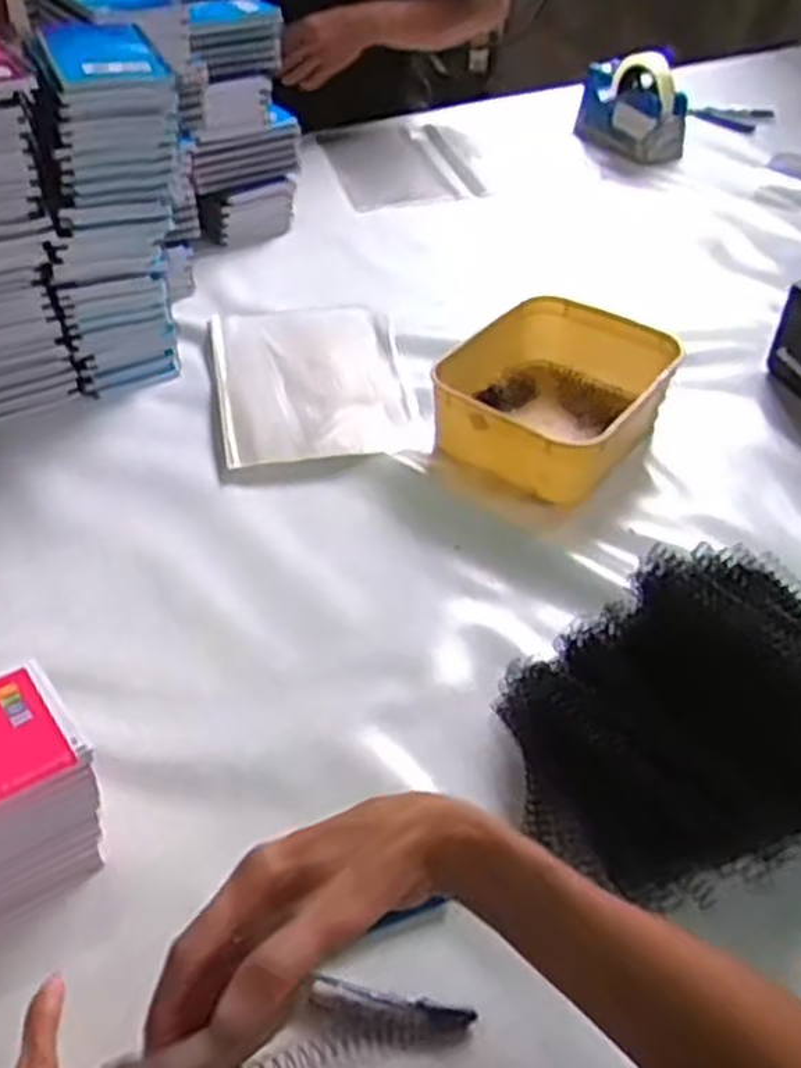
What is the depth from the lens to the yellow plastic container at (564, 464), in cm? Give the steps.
Edges: (451, 351), (646, 436)
Actual span across the view ≈ 18.4 cm
Span in the image = √((646 - 451)² + (436 - 351)²) = 213 px
Focal length ≈ 970 px
Distance from the camera = focal length × actual span / span in the image = 970 × 18.4 / 213 = 83.8 cm
